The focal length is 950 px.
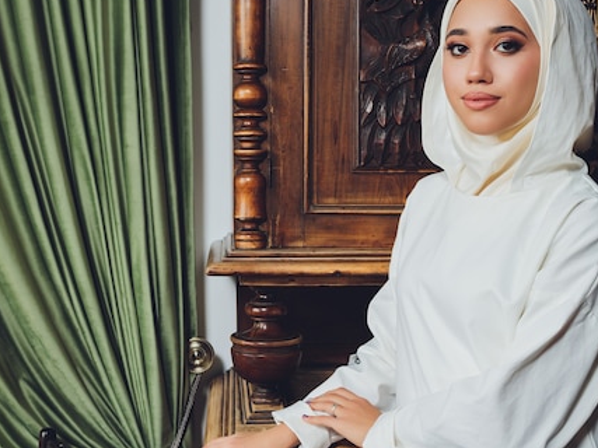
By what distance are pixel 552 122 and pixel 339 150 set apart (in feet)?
1.63

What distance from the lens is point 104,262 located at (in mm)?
2106

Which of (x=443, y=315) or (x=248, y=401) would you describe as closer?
(x=443, y=315)

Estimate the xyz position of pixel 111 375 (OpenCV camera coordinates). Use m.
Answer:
(-0.42, 0.34, 2.10)

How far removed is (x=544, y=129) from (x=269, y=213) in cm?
59

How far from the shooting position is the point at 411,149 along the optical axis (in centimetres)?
178

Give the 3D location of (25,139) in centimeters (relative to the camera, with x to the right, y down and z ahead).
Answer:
(-59, -18, 208)

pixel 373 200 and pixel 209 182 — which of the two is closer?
pixel 373 200

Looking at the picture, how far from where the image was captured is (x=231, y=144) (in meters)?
2.23

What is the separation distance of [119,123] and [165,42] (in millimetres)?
204

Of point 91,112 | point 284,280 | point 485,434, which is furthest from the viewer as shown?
point 91,112

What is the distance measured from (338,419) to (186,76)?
930mm

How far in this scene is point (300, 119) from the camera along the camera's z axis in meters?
1.76

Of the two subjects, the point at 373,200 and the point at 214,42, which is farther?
the point at 214,42

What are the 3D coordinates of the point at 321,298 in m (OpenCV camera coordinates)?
(0.05, 0.17, 2.20)

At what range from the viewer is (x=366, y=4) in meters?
1.75

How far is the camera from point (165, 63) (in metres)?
2.09

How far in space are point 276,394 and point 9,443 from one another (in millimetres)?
669

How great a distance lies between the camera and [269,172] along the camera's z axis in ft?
5.79

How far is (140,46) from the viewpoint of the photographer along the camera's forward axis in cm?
206

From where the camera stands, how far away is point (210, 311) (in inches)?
89.0

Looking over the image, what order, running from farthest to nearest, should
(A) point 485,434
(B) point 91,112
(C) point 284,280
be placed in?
(B) point 91,112
(C) point 284,280
(A) point 485,434

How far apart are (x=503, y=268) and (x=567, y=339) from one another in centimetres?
14
